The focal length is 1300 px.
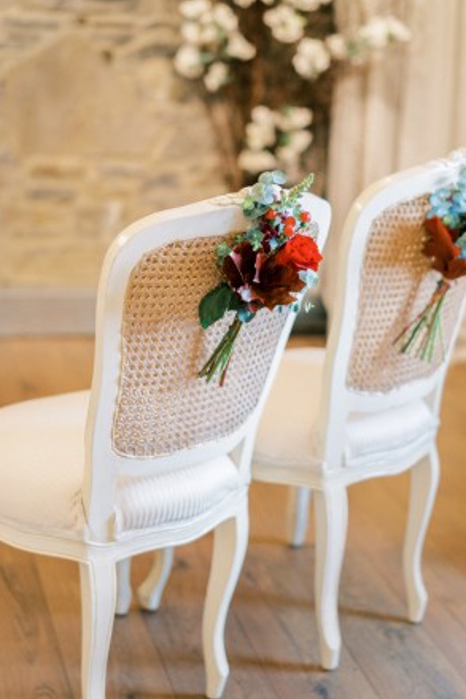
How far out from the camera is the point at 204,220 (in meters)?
2.17

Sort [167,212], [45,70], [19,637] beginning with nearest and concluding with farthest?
[167,212] < [19,637] < [45,70]

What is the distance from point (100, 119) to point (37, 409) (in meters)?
2.32

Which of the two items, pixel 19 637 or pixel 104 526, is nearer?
pixel 104 526

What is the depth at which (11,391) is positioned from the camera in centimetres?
435

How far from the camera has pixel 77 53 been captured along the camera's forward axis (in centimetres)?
473

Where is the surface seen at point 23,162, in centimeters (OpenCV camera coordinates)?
(-78, -70, 481)

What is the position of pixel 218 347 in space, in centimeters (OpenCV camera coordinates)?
(-3, 0, 232)

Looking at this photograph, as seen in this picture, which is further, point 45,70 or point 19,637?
point 45,70

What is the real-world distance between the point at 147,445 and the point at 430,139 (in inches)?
107

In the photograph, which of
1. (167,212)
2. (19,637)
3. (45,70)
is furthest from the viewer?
(45,70)

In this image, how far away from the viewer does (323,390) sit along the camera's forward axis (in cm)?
268

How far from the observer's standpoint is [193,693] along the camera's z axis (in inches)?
106

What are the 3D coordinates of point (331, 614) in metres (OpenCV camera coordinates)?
(0.21, 0.57, 2.81)

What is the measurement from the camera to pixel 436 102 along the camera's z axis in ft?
15.4

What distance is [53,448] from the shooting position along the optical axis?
252cm

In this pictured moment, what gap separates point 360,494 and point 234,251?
1.65 meters

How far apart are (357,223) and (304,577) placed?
1.09m

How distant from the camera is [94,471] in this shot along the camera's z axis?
2301mm

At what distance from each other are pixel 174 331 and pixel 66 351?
2.58 meters

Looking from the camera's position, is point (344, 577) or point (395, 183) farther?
point (344, 577)

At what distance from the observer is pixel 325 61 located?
4.61 meters

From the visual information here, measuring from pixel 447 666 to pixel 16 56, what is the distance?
111 inches
